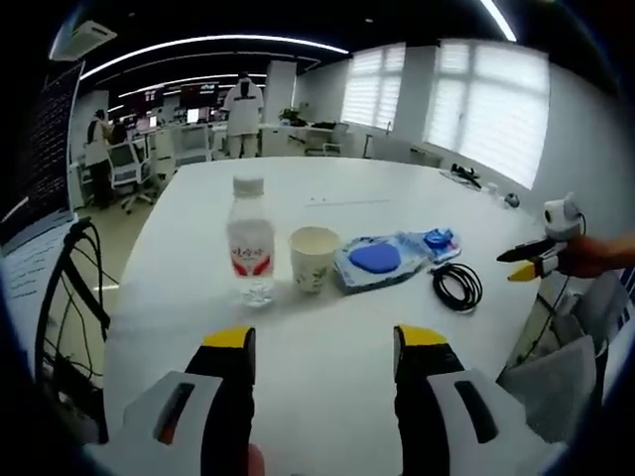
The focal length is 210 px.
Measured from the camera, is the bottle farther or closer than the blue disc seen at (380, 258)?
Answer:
closer
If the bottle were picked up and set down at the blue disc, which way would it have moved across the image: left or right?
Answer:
right
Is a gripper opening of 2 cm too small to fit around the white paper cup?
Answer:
yes
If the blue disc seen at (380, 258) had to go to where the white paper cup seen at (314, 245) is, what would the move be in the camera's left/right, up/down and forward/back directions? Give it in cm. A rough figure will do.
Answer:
left: 12 cm, then up: 3 cm, then back: 10 cm
